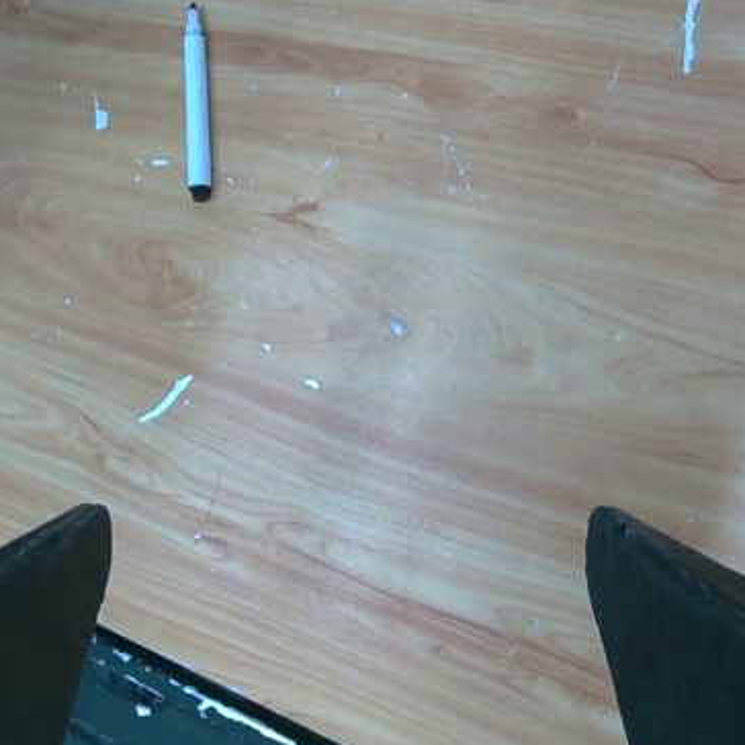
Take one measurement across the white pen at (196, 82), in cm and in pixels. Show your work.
Real size ≈ 8.6 cm
Edges: (194, 5), (201, 201)
Apparent size = sqrt((201 - 194)^2 + (201 - 5)^2) = 196 px
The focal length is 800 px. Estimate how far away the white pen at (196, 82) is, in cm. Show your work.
Distance from the camera = focal length * real size / apparent size = 800 * 8.6 / 196 = 35.1 cm
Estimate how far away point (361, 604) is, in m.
0.321
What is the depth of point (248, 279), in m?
0.340
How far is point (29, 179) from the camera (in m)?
0.385
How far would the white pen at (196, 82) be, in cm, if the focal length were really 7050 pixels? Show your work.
Distance from the camera = focal length * real size / apparent size = 7050 * 8.6 / 196 = 309.3 cm
